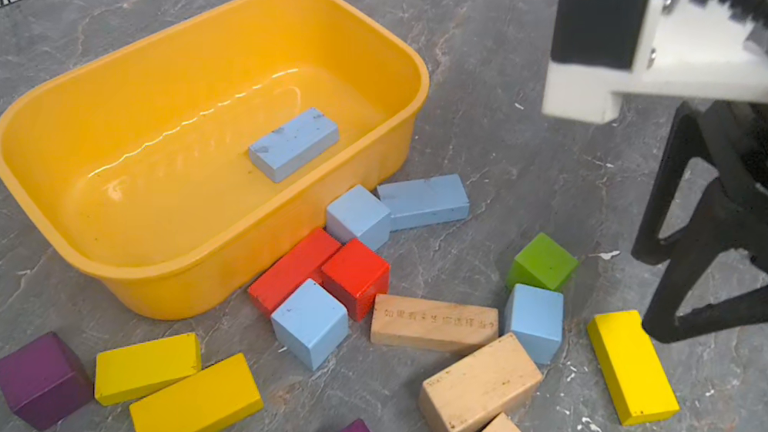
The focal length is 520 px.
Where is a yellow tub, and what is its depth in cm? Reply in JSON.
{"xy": [181, 273], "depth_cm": 25.5}
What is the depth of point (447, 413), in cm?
25.9
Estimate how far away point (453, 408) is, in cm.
26.1
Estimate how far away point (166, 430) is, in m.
0.258
